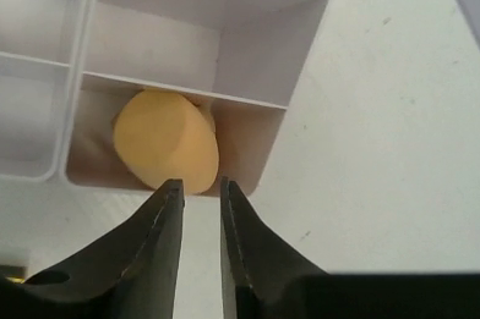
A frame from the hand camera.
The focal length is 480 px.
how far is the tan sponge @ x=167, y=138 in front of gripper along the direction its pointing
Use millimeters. 45mm
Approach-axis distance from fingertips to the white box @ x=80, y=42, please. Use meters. 0.058m
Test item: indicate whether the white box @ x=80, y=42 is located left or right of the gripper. Left
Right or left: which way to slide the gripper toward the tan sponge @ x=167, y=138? Left
